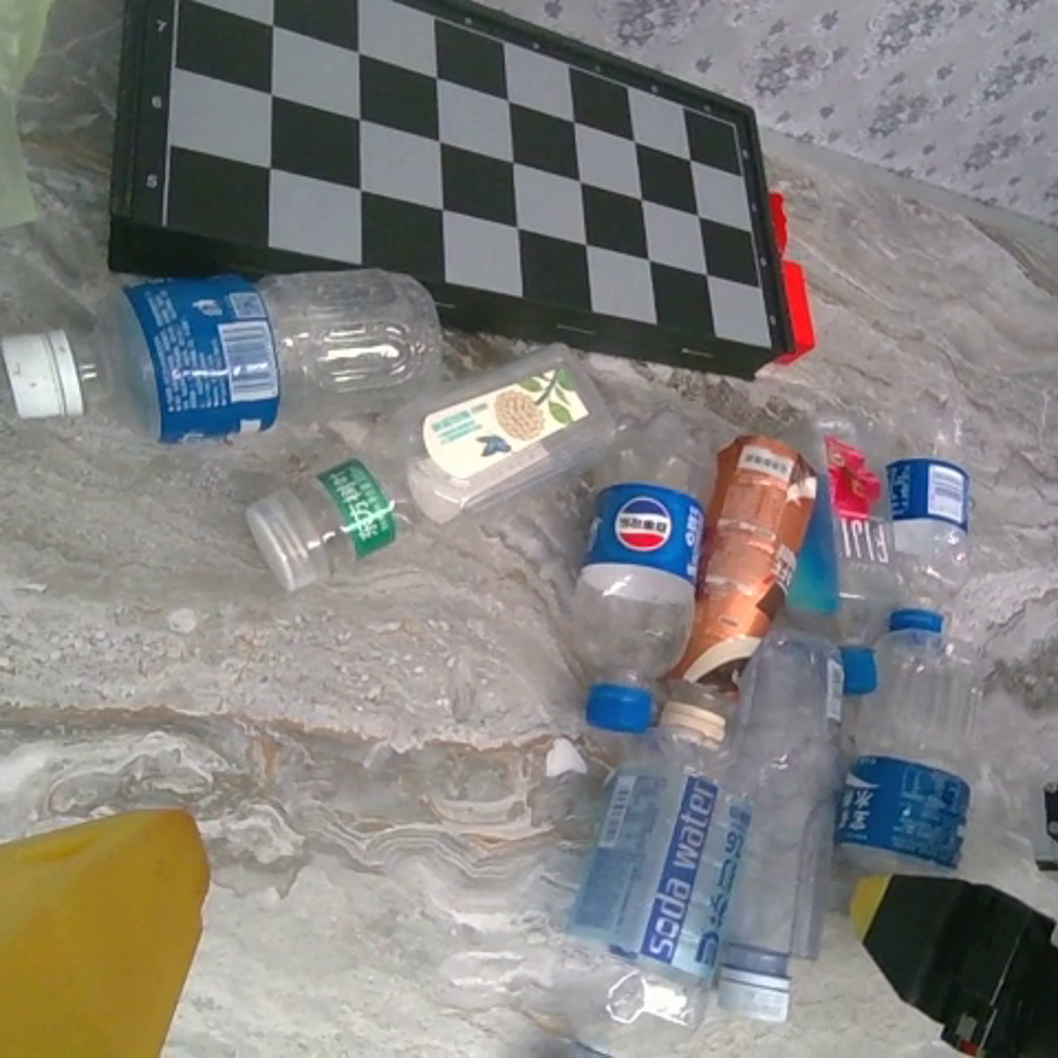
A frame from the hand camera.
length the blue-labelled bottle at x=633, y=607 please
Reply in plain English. About 15.5 cm, I think.
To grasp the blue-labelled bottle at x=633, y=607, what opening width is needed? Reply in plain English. It measures about 5.2 cm.
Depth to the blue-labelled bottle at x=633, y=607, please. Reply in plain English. 40.0 cm.
